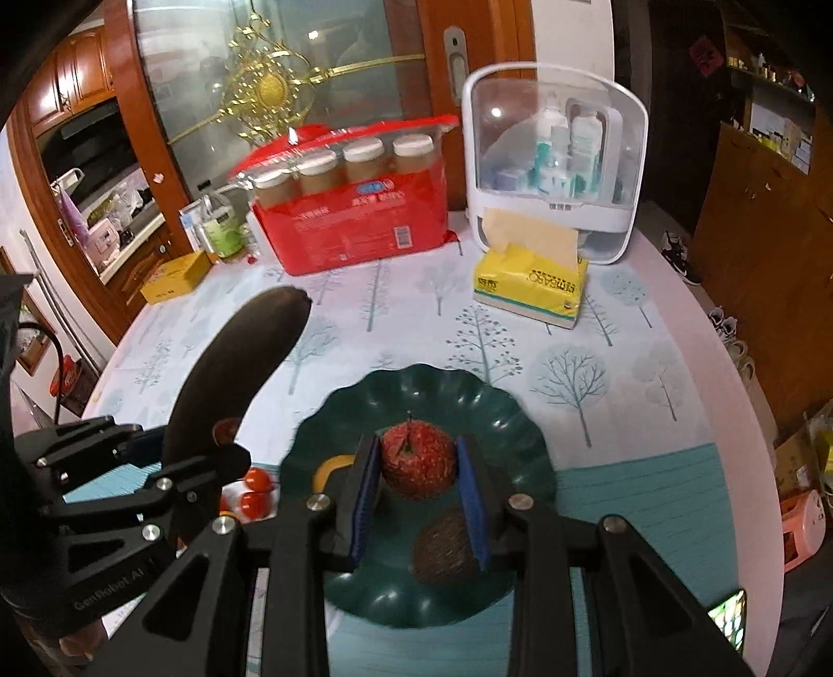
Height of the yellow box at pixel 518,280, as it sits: 7cm.
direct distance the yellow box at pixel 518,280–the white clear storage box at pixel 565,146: 24cm.
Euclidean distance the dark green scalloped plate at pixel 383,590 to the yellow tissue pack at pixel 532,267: 36cm.
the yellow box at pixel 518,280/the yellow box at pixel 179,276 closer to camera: The yellow box at pixel 518,280.
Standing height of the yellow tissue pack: 9cm.
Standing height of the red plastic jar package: 20cm.
